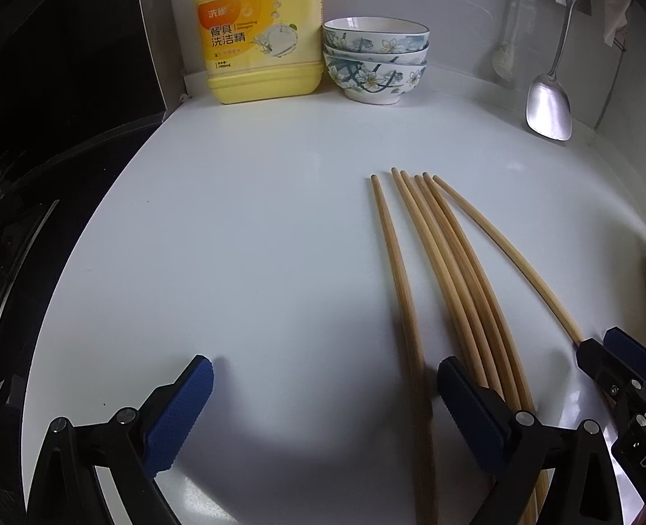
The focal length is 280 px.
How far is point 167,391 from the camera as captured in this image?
7.7cm

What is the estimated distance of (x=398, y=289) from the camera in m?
0.135

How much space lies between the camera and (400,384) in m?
0.108

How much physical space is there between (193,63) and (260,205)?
0.323m

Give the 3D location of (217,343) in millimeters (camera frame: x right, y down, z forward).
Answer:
(-49, 37, 119)

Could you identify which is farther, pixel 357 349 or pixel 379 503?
pixel 357 349

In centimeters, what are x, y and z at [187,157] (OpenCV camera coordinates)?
(-12.2, -9.7, 21.8)

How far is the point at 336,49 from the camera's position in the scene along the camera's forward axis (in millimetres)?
226

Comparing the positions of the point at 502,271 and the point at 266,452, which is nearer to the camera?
the point at 266,452

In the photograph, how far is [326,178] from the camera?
19.0 cm

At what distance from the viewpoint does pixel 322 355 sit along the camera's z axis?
116mm

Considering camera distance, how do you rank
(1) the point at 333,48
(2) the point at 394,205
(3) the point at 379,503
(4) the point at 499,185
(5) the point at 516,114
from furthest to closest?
1. (5) the point at 516,114
2. (1) the point at 333,48
3. (4) the point at 499,185
4. (2) the point at 394,205
5. (3) the point at 379,503

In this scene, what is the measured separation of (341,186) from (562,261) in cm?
17.6

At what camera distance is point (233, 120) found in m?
0.260

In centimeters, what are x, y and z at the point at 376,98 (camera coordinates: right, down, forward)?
(5.9, -18.4, 26.8)

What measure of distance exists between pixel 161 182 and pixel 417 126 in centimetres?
24.6

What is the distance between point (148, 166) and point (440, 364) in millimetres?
280

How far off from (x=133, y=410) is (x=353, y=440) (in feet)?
0.273

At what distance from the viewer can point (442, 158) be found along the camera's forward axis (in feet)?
0.697

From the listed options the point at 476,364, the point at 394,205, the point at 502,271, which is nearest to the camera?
the point at 476,364

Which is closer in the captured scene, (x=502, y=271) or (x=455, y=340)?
(x=455, y=340)

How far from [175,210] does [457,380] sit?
195mm

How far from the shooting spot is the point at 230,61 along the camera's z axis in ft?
0.777
